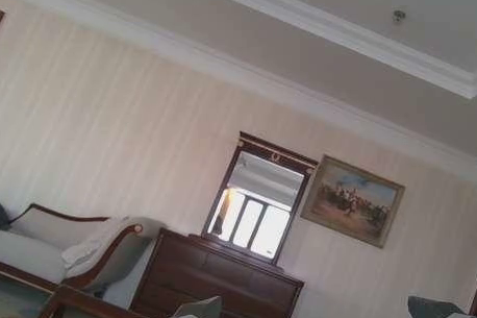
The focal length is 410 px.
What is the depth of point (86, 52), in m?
3.661
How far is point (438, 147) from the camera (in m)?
3.860
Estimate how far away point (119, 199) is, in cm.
357.4
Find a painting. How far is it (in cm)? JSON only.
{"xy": [355, 202], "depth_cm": 375.2}
